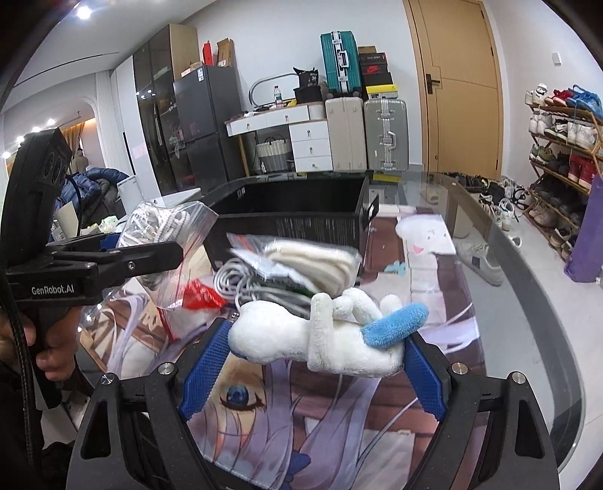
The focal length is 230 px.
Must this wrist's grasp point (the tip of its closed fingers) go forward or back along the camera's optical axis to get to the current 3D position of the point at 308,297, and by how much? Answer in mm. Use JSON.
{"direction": "forward", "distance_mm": 44}

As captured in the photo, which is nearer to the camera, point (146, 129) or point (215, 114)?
point (215, 114)

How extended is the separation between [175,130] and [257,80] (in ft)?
3.696

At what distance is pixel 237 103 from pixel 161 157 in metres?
1.248

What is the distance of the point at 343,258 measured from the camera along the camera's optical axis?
172mm

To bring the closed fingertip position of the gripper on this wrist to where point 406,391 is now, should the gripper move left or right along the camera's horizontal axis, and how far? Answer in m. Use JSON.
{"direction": "right", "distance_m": 0.062}

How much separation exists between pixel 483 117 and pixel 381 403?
267.1 centimetres

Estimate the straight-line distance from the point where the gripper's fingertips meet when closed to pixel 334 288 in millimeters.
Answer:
59

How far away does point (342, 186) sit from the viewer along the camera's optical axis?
0.933ft

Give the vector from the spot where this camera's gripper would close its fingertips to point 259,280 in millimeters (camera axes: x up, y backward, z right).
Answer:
(21, -49, -43)

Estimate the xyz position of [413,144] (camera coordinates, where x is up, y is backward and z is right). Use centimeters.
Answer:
(117.8, -197.2, 101.7)

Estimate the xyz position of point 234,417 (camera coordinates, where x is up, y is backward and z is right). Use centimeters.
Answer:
(-10.6, -12.4, -5.3)

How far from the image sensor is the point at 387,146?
64.53 inches

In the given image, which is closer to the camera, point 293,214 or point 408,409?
point 408,409

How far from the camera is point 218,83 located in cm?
170.8

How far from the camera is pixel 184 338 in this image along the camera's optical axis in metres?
0.186

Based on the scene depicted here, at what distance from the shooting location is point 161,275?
5.16 inches

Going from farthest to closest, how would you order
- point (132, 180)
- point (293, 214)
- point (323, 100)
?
point (323, 100)
point (132, 180)
point (293, 214)

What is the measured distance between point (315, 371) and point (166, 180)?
3338 mm

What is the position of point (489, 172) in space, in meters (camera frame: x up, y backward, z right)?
(0.963, -1.824, 1.912)

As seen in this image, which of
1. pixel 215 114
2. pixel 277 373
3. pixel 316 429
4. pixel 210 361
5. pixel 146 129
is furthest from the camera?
pixel 146 129

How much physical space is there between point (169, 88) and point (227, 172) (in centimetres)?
139.2

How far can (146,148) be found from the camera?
2.244 m

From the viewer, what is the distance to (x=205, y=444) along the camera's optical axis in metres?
0.105

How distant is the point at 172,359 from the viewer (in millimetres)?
166

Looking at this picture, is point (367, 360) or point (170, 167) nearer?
point (367, 360)

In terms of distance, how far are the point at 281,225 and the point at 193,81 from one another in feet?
8.333
